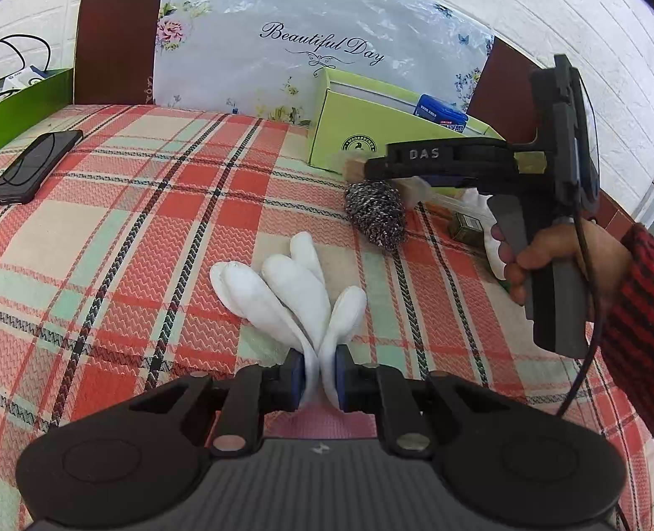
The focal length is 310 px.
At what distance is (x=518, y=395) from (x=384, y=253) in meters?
0.158

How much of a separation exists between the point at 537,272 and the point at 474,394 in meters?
0.136

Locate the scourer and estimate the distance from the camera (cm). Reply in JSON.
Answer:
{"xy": [377, 215], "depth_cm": 23.4}

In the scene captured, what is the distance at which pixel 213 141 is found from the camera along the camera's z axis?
31.3 centimetres

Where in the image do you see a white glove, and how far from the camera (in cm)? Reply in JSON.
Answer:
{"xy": [291, 295], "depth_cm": 15.9}

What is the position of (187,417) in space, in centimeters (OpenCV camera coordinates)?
(-3.5, 3.8, 6.6)

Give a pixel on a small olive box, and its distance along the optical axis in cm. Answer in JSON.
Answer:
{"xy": [467, 225], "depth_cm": 29.6}

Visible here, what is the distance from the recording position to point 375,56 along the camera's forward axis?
36.3cm

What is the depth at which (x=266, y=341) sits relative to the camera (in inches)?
6.60

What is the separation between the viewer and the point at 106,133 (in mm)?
283

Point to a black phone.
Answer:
(32,169)

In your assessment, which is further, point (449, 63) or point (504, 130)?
point (504, 130)

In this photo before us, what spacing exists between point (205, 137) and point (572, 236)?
35.8 centimetres

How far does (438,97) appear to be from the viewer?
40.4 cm

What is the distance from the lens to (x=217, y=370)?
0.481 feet

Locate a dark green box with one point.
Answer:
(27, 106)

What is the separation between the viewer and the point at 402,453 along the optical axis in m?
0.056

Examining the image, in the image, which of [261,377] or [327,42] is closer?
[261,377]

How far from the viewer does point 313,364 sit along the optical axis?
135 millimetres

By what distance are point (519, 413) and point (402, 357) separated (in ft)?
0.405

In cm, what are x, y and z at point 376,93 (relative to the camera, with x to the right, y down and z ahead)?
(7.3, -25.0, 39.8)

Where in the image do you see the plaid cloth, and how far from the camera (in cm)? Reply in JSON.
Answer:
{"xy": [136, 244], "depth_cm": 18.9}

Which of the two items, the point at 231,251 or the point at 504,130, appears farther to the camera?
the point at 504,130
